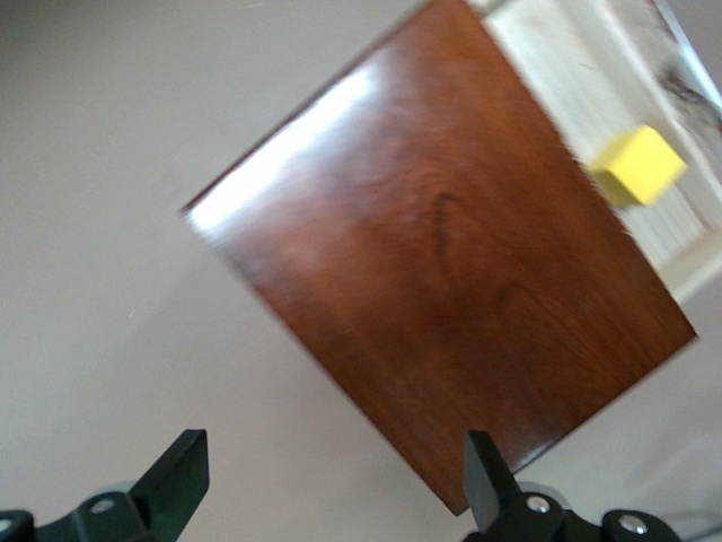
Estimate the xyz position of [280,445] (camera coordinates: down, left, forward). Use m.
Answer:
(0.228, 0.113, 0.587)

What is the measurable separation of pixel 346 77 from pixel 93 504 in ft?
0.955

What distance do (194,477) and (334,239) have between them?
0.701 ft

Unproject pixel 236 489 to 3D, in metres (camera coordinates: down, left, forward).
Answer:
(0.293, 0.176, 0.596)

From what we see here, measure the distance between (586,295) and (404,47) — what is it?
0.234 meters

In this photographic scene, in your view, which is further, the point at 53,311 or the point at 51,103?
the point at 53,311

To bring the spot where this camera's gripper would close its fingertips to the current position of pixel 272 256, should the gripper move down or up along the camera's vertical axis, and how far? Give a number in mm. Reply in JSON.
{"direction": "up", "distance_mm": 77}

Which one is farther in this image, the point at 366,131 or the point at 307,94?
the point at 307,94

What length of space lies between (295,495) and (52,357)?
0.365 m

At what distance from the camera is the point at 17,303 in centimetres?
53.8

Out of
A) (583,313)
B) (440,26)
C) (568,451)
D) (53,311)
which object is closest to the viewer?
(440,26)

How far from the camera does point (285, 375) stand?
56.9 centimetres

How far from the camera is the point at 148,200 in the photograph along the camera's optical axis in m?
0.523

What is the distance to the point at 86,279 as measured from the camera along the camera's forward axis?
1.760 feet

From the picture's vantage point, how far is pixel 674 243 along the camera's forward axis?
441mm

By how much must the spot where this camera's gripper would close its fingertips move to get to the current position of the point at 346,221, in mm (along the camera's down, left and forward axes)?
(-103, 3, 164)

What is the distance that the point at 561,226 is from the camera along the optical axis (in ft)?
1.102

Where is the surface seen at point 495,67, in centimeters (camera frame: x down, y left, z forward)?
(-15.1, -9.5, 31.4)

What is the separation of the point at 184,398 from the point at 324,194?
388 millimetres

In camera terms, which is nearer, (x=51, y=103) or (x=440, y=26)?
(x=440, y=26)

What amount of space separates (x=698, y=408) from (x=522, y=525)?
2.203 feet

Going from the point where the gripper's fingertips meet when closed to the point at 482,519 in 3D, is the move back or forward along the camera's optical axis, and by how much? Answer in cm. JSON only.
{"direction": "back", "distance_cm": 3.9}

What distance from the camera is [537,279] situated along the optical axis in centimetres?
34.2

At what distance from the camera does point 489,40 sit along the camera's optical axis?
12.22 inches

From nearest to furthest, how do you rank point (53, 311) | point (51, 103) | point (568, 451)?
point (51, 103), point (53, 311), point (568, 451)

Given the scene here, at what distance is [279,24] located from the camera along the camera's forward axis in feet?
1.621

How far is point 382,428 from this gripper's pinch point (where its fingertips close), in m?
0.207
